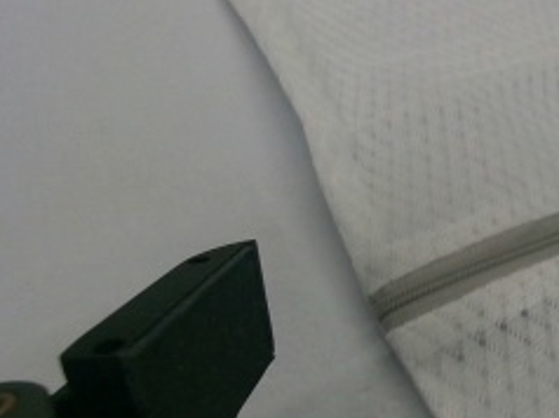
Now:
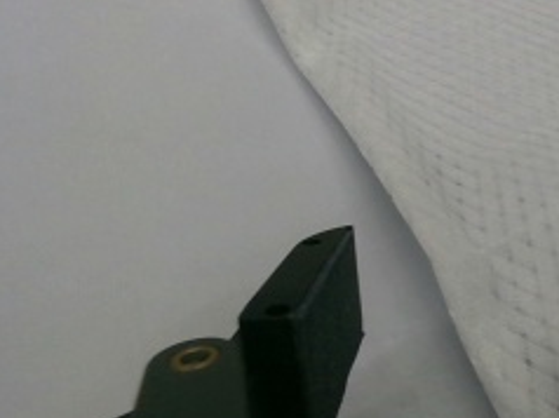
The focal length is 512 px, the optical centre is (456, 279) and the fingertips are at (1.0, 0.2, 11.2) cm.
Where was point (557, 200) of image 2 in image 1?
[417, 97]
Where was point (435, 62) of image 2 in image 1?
out of view
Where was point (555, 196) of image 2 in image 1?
[416, 94]
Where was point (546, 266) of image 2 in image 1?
[400, 141]
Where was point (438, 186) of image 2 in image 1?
[323, 83]
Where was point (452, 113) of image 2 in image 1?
[346, 32]
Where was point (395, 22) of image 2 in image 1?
out of view
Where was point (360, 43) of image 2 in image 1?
out of view
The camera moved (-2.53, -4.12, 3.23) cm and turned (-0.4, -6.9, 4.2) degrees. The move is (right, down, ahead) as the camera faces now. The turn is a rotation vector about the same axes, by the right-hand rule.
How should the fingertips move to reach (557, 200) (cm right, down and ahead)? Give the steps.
Same point in image 1: (417, 97)
Lens distortion: small
With the camera's turn undone = (417, 97) rotated by (0.4, 6.9, -4.2) degrees = (465, 95)
Disparity in y = 95 - 200 = -105 px
Pixels from centre = 95 - 279 = -184 px
Depth = (focal length × move down - pixels from centre × move ahead) / disparity = (512 × (-4.12) - (-184) × 3.23) / (-105) = (-2109.44 - (-594.32)) / (-105) = -1515.12 / (-105) = 14.4 cm
Right of the camera = (x - centre x) × depth / focal length = (557 - 456) × 14.4 / 512 = 2.8 cm
Down from the camera = (y - centre y) × depth / focal length = (200 - 279) × 14.4 / 512 = -2.2 cm
From the fingertips = (right, down, depth) - fingertips = (2.8, -2.2, 14.4) - (1.0, 0.2, 11.2) = (1.8, -2.4, 3.2) cm
Between the fingers? no
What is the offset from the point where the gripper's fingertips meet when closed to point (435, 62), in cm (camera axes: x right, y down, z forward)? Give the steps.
Same point in image 1: out of view, so can't triangulate
Depth by eye ≈ 18.8 cm
Right of the camera = (x - centre x) × depth / focal length = (435 - 456) × 18.8 / 512 = -0.8 cm
Down from the camera = (y - centre y) × depth / focal length = (62 - 279) × 18.8 / 512 = -8.0 cm
From the fingertips = (right, down, depth) - fingertips = (-0.8, -8.0, 18.8) - (1.0, 0.2, 11.2) = (-1.8, -8.2, 7.6) cm
Between the fingers? no
